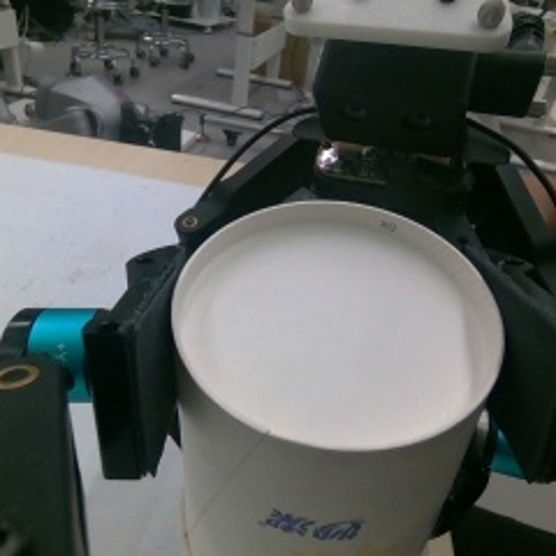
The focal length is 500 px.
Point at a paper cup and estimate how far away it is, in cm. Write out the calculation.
Location: (337, 330)
Edge pixels: (179, 378), (494, 378)
Apparent span = 494 - 179 = 315 px
Actual span ≈ 5.0 cm
Depth = focal length · actual span / apparent span = 500 · 5.0 / 315 = 7.9 cm
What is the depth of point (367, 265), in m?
0.098
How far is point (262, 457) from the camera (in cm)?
7.5
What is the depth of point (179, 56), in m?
3.580
